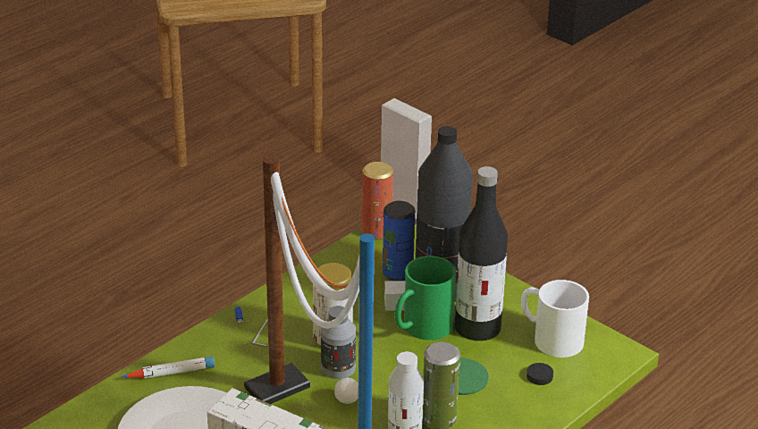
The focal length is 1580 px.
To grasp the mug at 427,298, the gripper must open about 0.3 feet.
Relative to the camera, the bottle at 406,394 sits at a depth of 7.6 feet.
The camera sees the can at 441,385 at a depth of 7.6 feet.
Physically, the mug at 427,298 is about 0.4 feet in length.
